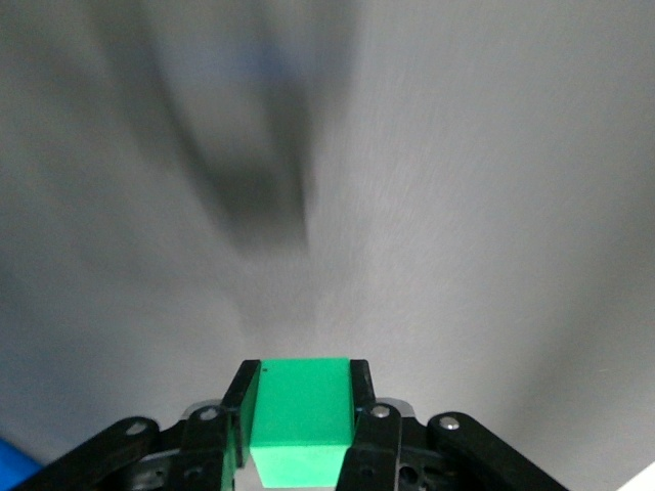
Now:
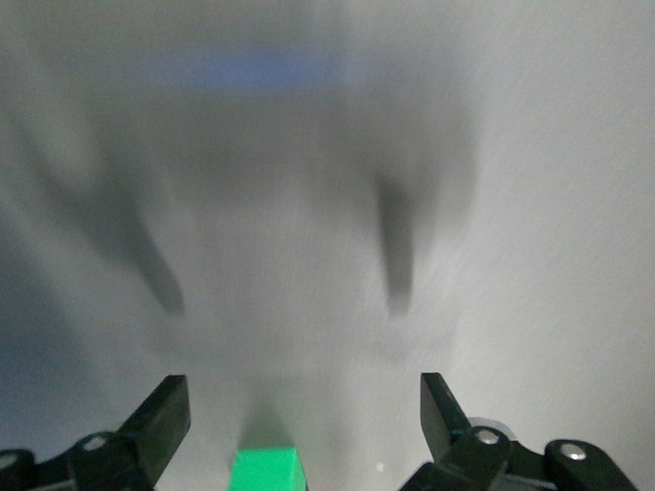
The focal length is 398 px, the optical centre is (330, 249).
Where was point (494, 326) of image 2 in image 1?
[425, 322]
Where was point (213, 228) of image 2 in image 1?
[234, 273]
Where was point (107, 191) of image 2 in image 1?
[162, 254]
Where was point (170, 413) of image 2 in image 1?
on the gripper
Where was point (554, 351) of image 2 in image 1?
[465, 335]
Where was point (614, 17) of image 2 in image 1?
[486, 158]
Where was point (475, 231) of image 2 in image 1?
[409, 269]
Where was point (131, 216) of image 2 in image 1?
[177, 267]
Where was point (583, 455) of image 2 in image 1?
on the gripper
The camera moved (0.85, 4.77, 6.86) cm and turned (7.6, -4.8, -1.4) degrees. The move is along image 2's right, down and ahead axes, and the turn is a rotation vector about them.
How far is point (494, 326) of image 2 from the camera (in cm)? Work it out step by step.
Match in image 1: (425, 322)
Lens distortion: small
Without the rotation = (425, 322) rotated by (-7.6, 4.8, 1.4) degrees = (463, 384)
Parallax in y = 384 - 326 = 58 px
Pixels from centre = 384 - 249 = 135 px
Depth = (focal length * move down - pixels from centre * move ahead) / parallax = (398 * 4.77 - 135 * 6.86) / 58 = (1898.46 - 926.1) / 58 = 972.36 / 58 = 16.8 cm
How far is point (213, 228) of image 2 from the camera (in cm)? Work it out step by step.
Match in image 1: (234, 273)
Lens distortion: small
Without the rotation = (234, 273) rotated by (-7.6, 4.8, 1.4) degrees = (266, 324)
Parallax in y = 324 - 228 = 96 px
Pixels from centre = 324 - 249 = 75 px
Depth = (focal length * move down - pixels from centre * move ahead) / parallax = (398 * 4.77 - 75 * 6.86) / 96 = (1898.46 - 514.5) / 96 = 1383.96 / 96 = 14.4 cm
